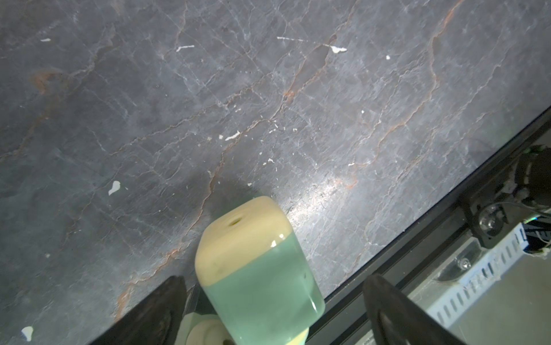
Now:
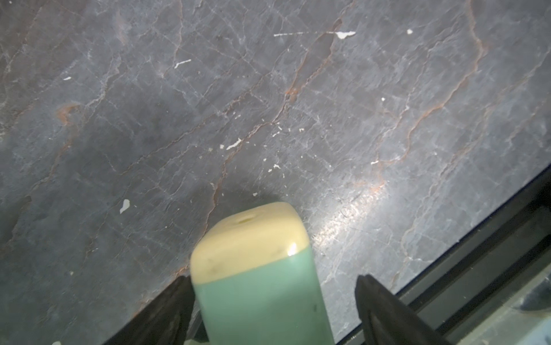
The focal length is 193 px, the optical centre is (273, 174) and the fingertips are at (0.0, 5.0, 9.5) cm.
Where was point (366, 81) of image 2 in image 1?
[351, 94]
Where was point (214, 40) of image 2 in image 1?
[219, 31]
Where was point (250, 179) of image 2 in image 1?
[245, 170]
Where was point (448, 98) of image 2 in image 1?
[409, 118]
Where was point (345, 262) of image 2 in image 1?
[321, 246]
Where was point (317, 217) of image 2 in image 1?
[302, 207]
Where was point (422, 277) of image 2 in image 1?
[377, 258]
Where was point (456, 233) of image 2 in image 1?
[403, 225]
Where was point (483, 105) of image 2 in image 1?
[432, 127]
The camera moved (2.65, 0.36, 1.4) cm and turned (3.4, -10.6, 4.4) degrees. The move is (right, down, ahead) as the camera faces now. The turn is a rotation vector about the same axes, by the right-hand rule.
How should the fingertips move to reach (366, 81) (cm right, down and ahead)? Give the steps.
Same point in image 1: (351, 94)
Lens distortion: small
Without the rotation = (351, 94) rotated by (-3.4, 10.6, -4.4) degrees = (387, 93)
Disparity in x = 387 - 366 = 21 px
Pixels from centre = 387 - 273 = 114 px
Depth = (focal length × move right - pixels from centre × move ahead) / disparity = (193 × 2.65 - 114 × 1.4) / 21 = (511.45 - 159.6) / 21 = 351.85 / 21 = 16.8 cm
Right of the camera ≈ 8.1 cm
Down from the camera ≈ -7.5 cm
From the fingertips = (right, down, depth) - fingertips = (8.1, -7.5, 16.8) - (0.0, 5.0, 9.5) = (8.1, -12.5, 7.3) cm
Would closing now pinch that exact spot? no
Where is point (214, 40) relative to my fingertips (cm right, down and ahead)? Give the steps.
Same point in image 1: (219, 31)
Lens distortion: small
Without the rotation = (219, 31) rotated by (-3.4, 10.6, -4.4) degrees = (248, 56)
Disparity in x = 248 - 214 = 34 px
Pixels from centre = 248 - 273 = -25 px
Depth = (focal length × move right - pixels from centre × move ahead) / disparity = (193 × 2.65 - (-25) × 1.4) / 34 = (511.45 - (-35)) / 34 = 546.45 / 34 = 16.1 cm
Right of the camera ≈ -4.9 cm
Down from the camera ≈ -10.4 cm
From the fingertips = (right, down, depth) - fingertips = (-4.9, -10.4, 16.1) - (0.0, 5.0, 9.5) = (-4.9, -15.4, 6.6) cm
Would closing now pinch that exact spot? no
